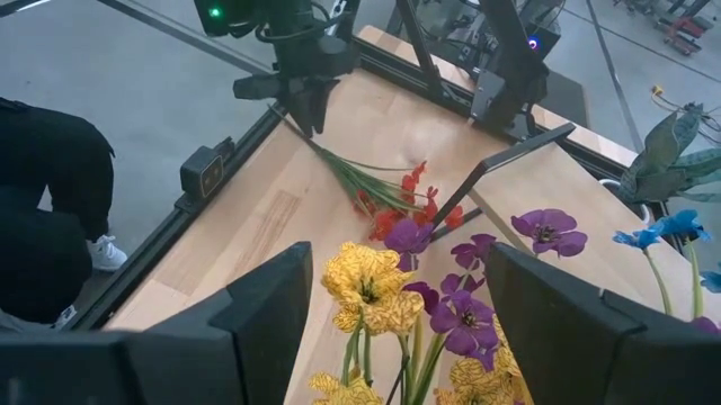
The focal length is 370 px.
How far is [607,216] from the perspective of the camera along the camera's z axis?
42.7cm

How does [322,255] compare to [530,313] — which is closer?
[530,313]

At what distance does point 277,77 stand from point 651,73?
420.5 centimetres

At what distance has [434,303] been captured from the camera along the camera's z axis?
0.679 feet

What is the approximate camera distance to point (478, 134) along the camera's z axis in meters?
0.707

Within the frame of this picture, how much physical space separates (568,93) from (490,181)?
275.8 cm

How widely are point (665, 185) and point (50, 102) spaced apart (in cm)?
189.9

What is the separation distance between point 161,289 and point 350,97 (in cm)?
44.3

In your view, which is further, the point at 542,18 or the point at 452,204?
the point at 542,18

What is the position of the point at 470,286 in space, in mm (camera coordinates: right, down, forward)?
(75, 57, 249)

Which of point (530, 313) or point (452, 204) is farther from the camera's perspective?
point (452, 204)

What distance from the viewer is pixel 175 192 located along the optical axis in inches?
52.95

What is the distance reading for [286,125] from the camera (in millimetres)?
571

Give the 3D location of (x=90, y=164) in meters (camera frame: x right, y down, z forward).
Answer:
(-0.588, -0.081, 0.793)

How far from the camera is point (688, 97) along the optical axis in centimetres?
327.6

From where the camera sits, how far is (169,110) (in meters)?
1.564

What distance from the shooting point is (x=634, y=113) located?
2796mm

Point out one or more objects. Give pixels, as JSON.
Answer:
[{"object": "person", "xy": [45, 214]}]
